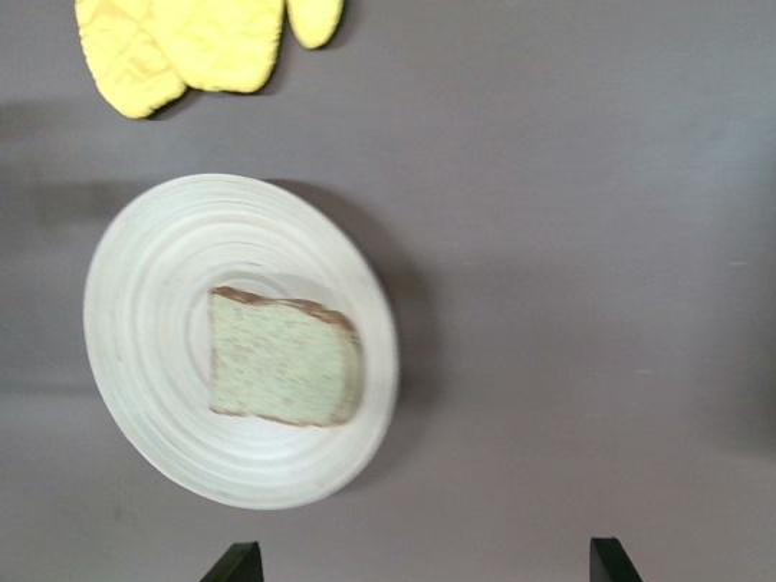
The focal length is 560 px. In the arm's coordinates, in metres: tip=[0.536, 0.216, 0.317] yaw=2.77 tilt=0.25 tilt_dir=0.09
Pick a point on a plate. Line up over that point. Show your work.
Plate: at (199, 233)
Going straight down, the gripper lands at: (532, 334)
Gap right in the picture ≈ -0.281 m
Gap up in the picture ≈ 0.087 m
Picture right, in the arm's axes = (cos(yaw), sin(yaw)) = (cos(2.77), sin(2.77)) = (-0.932, 0.363)
Picture up, in the arm's axes = (-sin(yaw), cos(yaw)) = (-0.363, -0.932)
Move = gap right * picture right + gap up * picture up = -0.281 * (-0.932, 0.363) + 0.087 * (-0.363, -0.932) = (0.230, -0.183) m
Target = tip + move = (0.536, 0.216) + (0.230, -0.183) = (0.766, 0.033) m
Length of the move = sqrt(0.230^2 + (-0.183)^2) = 0.294 m
Already lined up (within 0.02 m)? 0.294 >= 0.02, so no
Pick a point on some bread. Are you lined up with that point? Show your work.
Bread: at (285, 355)
Going straight down, the gripper lands at: (532, 334)
Gap right in the picture ≈ -0.211 m
Gap up in the picture ≈ -0.019 m
Picture right, in the arm's axes = (cos(yaw), sin(yaw)) = (cos(2.77), sin(2.77)) = (-0.932, 0.363)
Picture up, in the arm's axes = (-sin(yaw), cos(yaw)) = (-0.363, -0.932)
Move = gap right * picture right + gap up * picture up = -0.211 * (-0.932, 0.363) + (-0.019) * (-0.363, -0.932) = (0.204, -0.059) m
Target = tip + move = (0.536, 0.216) + (0.204, -0.059) = (0.740, 0.157) m
Length of the move = sqrt(0.204^2 + (-0.059)^2) = 0.212 m
Lined up (within 0.02 m)? 0.212 >= 0.02, so no
